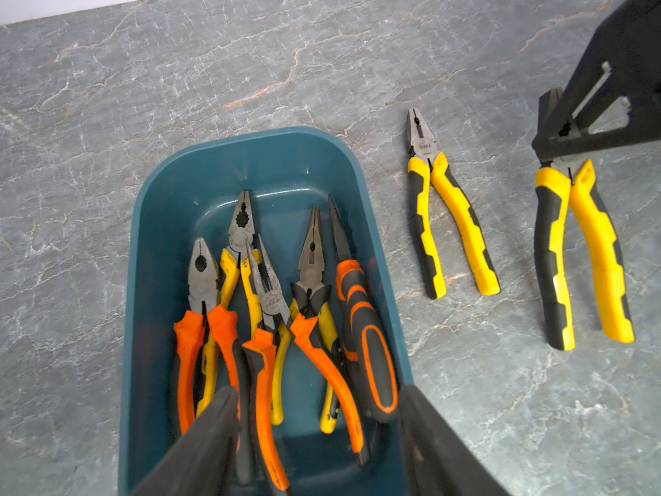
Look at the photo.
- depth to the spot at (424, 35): 12.9 inches
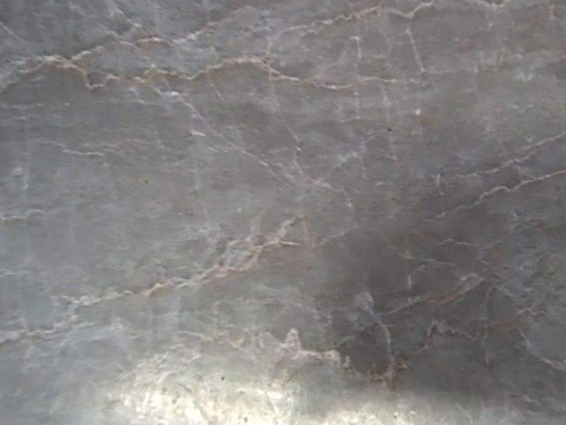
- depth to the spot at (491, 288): 5.0 inches
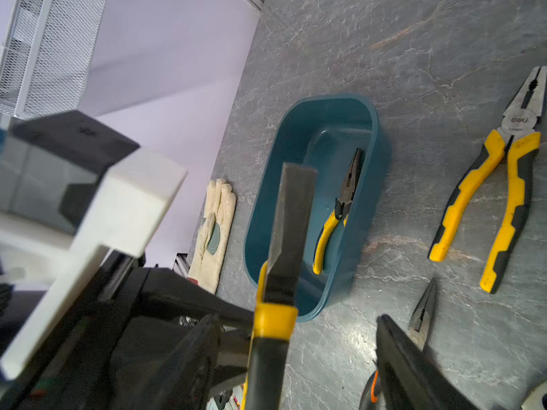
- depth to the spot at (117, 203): 3.0 inches
